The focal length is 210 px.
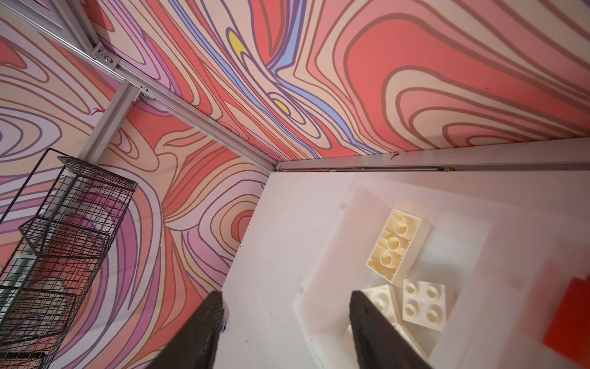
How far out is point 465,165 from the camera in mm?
227

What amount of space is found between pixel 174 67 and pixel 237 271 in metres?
0.436

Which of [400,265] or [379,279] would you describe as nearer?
[400,265]

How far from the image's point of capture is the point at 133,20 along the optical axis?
0.324m

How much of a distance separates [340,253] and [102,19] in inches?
20.43

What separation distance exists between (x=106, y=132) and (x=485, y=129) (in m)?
0.624

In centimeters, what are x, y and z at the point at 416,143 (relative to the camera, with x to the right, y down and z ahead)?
(17.4, -5.0, 27.1)

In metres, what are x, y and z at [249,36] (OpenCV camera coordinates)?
(-0.042, -0.166, 0.249)

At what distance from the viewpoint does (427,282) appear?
184 millimetres

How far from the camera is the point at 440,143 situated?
25.2cm

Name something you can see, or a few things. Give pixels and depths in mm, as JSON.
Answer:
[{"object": "white bricks", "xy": [397, 244], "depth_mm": 214}]

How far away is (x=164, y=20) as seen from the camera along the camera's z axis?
29.5cm

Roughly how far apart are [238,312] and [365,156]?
15.07 inches

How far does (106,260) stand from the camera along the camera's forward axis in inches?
18.50

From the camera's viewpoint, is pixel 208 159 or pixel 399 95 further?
pixel 208 159

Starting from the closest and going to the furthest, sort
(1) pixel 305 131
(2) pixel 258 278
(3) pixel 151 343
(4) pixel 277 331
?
(4) pixel 277 331 → (1) pixel 305 131 → (2) pixel 258 278 → (3) pixel 151 343

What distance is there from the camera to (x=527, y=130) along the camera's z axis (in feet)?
0.615

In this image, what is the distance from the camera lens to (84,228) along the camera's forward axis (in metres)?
0.421
